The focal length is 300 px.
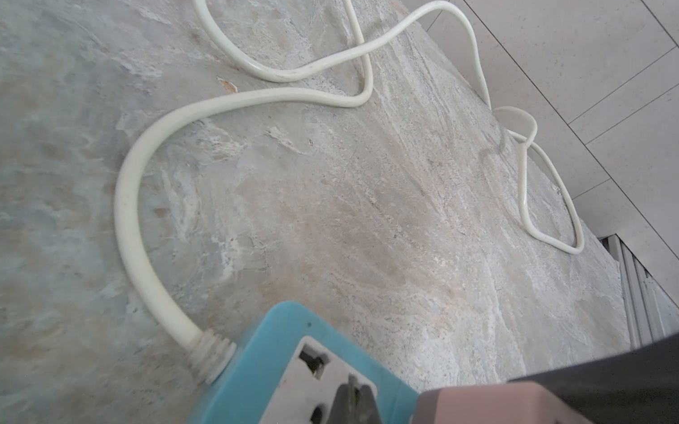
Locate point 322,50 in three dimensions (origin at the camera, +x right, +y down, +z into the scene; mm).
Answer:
(-13, -114, 236)

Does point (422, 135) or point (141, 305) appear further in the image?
point (422, 135)

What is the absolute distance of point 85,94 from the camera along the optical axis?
130 millimetres

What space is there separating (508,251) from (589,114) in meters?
0.35

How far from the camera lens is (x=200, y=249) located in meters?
0.12

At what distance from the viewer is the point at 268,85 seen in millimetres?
188

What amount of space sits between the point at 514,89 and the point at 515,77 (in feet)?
0.06

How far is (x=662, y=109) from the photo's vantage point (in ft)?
1.32

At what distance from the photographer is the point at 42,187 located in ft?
0.35

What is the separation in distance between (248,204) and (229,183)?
0.041 feet

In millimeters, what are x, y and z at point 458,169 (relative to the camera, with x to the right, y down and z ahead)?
(107, -35, 267)

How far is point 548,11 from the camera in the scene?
1.405ft

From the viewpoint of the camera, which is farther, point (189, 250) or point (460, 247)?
point (460, 247)

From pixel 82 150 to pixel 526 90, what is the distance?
0.56 metres

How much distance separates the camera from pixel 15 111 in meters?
0.12

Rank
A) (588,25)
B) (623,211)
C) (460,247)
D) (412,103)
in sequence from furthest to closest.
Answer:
(623,211)
(588,25)
(412,103)
(460,247)

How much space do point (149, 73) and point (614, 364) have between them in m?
0.21

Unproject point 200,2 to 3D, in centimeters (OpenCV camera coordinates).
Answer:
(-8.0, -11.3, 18.6)

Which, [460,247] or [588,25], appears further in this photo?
[588,25]

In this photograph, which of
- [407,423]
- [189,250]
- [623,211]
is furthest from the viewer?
[623,211]

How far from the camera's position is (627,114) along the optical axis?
0.42 metres

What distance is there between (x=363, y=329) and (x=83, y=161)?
13.2 cm

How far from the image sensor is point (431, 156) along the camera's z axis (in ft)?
0.83
